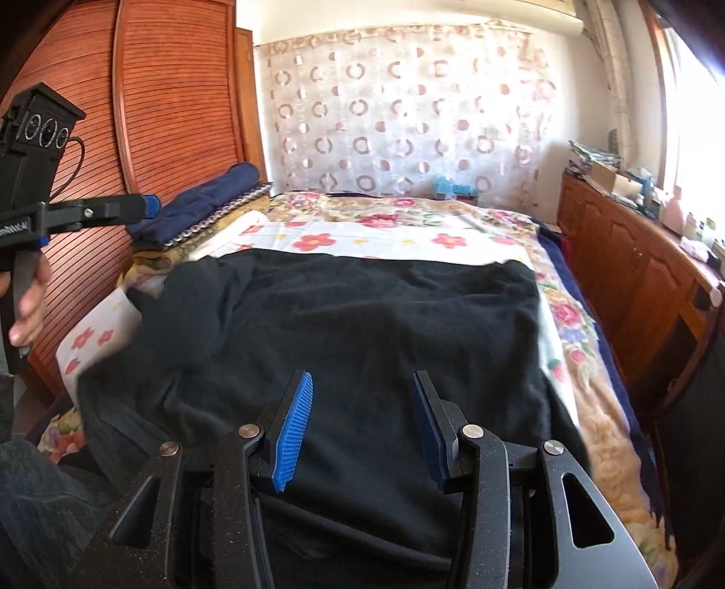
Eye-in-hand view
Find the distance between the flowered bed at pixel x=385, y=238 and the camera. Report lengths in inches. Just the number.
14.6
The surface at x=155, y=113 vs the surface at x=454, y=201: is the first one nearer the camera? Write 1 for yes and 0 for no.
1
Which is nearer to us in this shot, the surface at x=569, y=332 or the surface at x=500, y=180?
surface at x=569, y=332
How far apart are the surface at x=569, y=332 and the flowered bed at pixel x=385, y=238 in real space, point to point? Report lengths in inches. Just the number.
20.4
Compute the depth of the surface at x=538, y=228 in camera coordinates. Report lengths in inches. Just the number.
42.8
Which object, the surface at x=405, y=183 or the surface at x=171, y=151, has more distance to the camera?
surface at x=405, y=183
